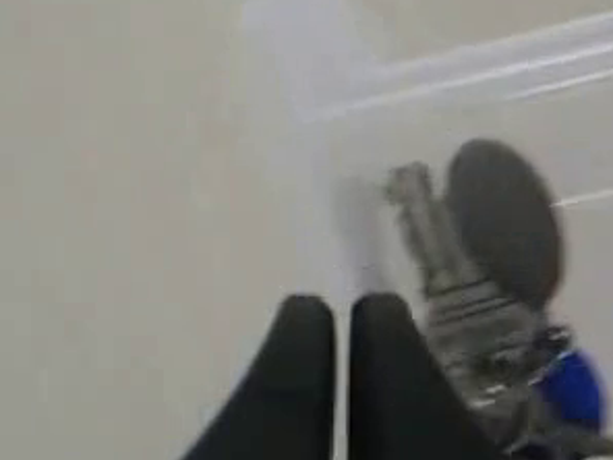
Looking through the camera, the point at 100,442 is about 36.2 cm away.
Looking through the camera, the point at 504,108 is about 36.3 cm away.
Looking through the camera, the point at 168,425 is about 36.1 cm away.
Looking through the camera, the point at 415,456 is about 8.4 cm away.
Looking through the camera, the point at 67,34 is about 37.0 cm away.
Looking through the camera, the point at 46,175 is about 36.7 cm away.
